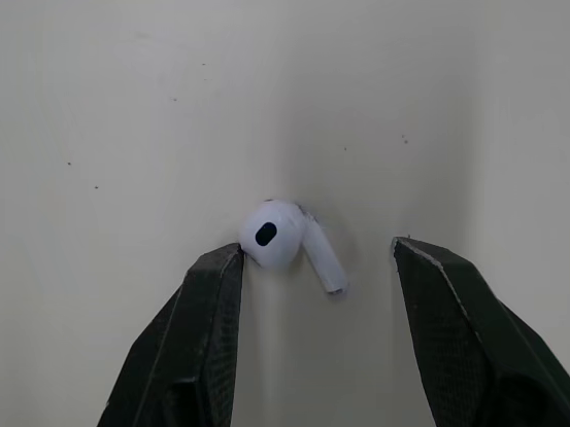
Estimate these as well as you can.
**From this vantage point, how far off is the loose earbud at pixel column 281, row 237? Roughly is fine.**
Around 10 centimetres.

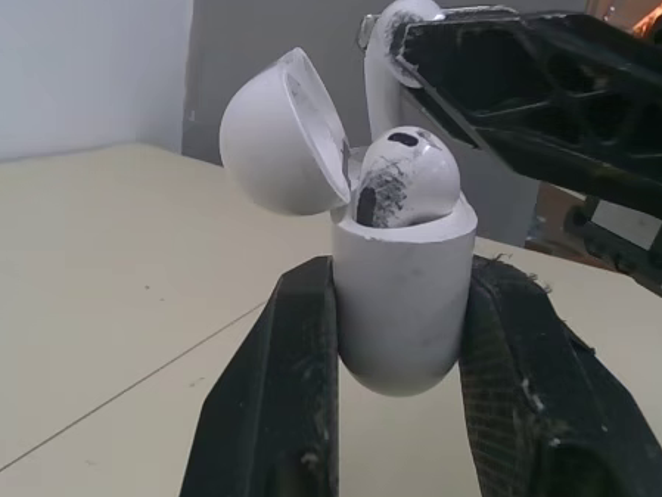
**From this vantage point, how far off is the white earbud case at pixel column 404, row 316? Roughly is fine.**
Around 8 centimetres.

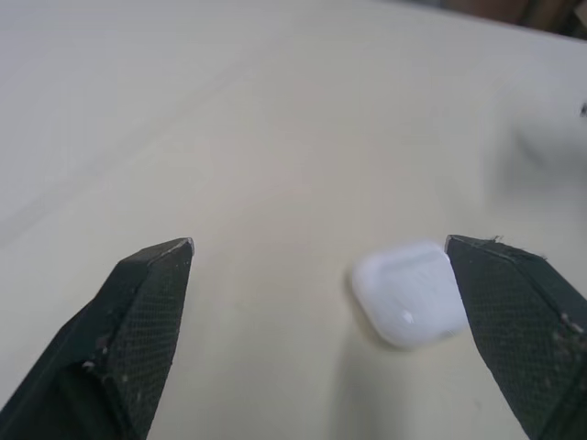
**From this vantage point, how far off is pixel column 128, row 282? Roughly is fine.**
Around 7 centimetres.

